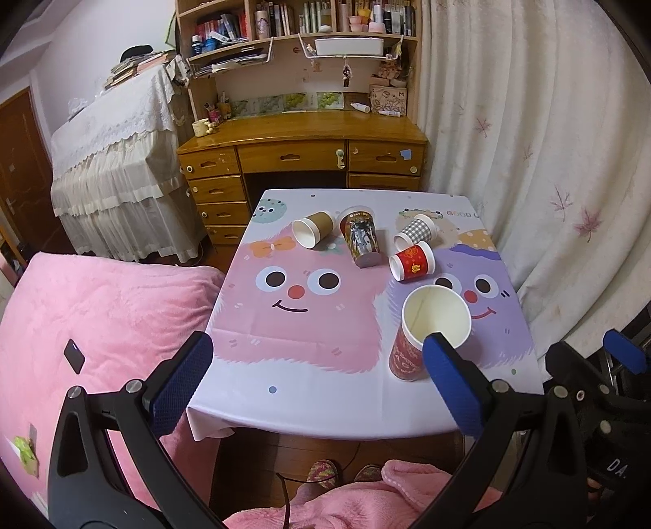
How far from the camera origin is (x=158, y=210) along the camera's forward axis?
1280 millimetres

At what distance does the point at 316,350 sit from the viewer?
430 millimetres

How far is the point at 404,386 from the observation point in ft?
1.214

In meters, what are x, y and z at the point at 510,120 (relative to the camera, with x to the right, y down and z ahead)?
(0.470, -0.338, 0.410)

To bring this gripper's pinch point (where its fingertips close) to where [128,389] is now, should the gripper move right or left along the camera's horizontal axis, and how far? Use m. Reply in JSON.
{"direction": "left", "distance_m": 0.070}

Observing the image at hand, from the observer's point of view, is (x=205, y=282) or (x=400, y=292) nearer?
(x=400, y=292)

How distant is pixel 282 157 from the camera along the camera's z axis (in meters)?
1.103

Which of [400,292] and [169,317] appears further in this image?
[169,317]

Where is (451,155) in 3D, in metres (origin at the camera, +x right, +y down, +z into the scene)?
(0.504, -0.388, 0.803)

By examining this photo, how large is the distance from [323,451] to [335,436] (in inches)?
27.62

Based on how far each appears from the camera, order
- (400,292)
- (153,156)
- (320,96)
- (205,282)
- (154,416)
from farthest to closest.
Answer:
(320,96)
(153,156)
(205,282)
(400,292)
(154,416)

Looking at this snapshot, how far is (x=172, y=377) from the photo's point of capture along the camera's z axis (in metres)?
0.076

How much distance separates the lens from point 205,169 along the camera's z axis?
1170mm

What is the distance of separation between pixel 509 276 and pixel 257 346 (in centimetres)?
61.7

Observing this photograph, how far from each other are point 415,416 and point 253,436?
2.778 ft

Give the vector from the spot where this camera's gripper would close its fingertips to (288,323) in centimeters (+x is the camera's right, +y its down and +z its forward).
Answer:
(-6.1, 9.4, 34.3)

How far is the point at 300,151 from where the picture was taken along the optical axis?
42.26 inches

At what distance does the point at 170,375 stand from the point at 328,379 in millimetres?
363

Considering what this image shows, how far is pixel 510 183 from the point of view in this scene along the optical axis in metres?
0.495

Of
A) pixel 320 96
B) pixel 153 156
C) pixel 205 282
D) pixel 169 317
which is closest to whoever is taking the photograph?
pixel 169 317

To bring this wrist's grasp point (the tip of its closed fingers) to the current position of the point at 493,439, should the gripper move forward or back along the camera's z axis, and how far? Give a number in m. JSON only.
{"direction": "back", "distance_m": 0.085}

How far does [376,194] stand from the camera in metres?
0.770

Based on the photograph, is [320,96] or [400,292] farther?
[320,96]

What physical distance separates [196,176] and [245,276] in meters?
0.948

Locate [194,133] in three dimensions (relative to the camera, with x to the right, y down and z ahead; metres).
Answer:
(-0.771, -0.765, 1.266)

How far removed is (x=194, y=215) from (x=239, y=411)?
4.771ft

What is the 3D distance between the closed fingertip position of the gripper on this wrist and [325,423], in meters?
0.311
